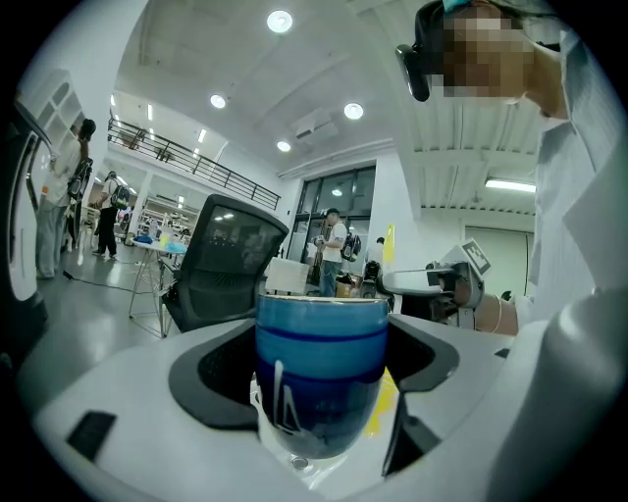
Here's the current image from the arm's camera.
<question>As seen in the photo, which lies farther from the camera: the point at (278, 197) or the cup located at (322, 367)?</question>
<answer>the point at (278, 197)</answer>
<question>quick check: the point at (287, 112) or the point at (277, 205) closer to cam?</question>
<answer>the point at (287, 112)</answer>
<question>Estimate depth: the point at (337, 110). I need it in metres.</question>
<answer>3.31 m</answer>
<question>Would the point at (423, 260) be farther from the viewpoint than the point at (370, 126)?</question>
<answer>nope</answer>
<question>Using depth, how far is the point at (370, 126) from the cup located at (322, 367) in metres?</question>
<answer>5.37 m</answer>
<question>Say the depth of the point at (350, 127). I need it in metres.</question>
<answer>3.82 m</answer>
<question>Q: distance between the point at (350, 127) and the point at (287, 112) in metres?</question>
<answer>2.02 m</answer>
